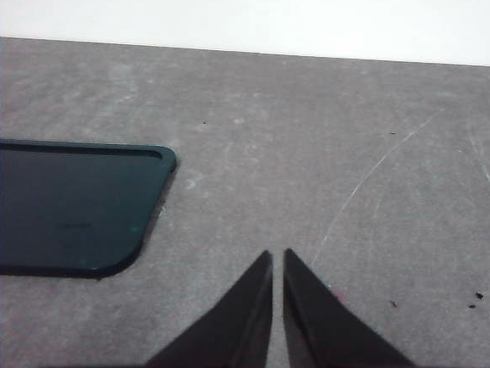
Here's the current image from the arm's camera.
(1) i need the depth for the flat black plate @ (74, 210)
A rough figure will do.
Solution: 30 cm
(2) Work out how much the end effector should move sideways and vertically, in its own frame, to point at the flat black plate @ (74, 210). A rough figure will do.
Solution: 16 cm to the left and 7 cm down
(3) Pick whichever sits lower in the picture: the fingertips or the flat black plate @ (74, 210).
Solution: the fingertips
